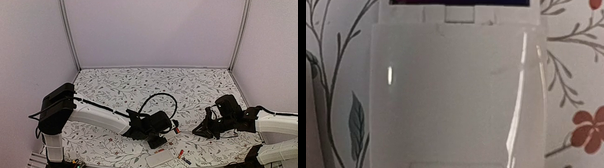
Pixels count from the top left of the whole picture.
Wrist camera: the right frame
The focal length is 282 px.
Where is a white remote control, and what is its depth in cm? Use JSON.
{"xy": [455, 118], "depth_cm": 8.1}
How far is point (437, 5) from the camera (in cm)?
8.6
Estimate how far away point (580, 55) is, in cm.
9.5
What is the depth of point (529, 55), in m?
0.082
